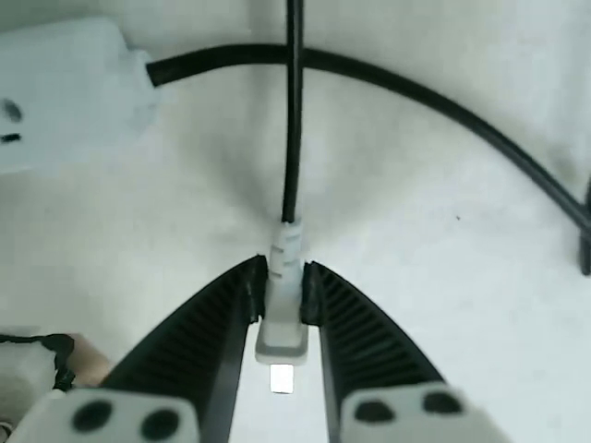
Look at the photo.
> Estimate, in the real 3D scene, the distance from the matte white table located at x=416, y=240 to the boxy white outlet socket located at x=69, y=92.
About 0.101 m.
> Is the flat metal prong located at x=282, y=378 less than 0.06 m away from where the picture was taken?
Nope.
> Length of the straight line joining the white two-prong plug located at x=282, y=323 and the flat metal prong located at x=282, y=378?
About 0.021 m.
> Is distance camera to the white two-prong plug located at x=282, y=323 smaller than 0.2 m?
Yep.
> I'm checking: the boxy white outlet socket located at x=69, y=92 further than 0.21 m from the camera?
Nope.
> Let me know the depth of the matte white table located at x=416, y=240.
About 0.128 m.
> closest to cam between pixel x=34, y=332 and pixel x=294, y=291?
Pixel x=294, y=291.
